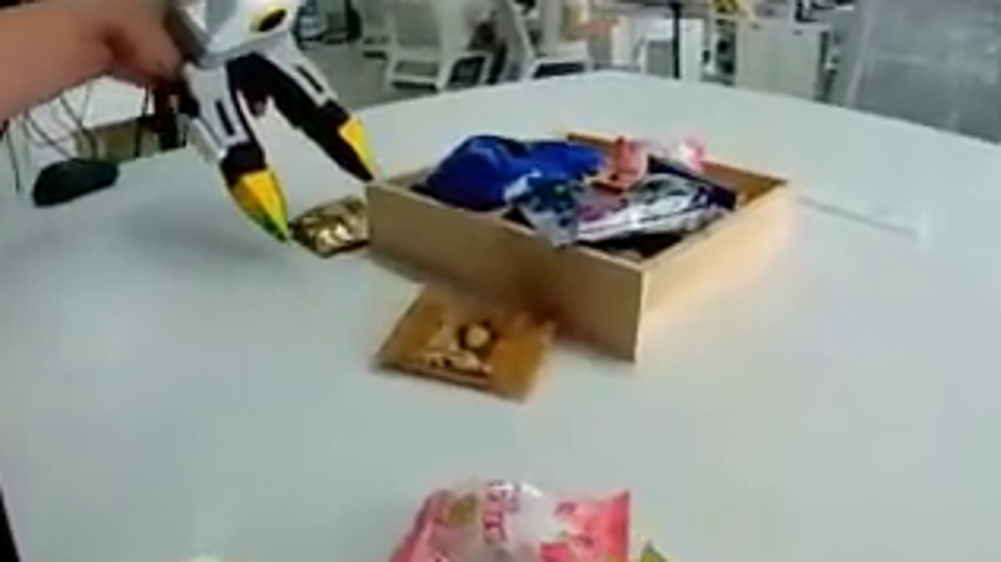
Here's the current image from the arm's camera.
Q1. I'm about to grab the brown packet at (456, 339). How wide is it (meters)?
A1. 0.071 m

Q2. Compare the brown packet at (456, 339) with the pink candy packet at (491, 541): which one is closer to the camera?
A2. the pink candy packet

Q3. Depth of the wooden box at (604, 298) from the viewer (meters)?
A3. 0.293 m

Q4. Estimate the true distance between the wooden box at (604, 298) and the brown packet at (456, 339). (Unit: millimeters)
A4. 70 mm

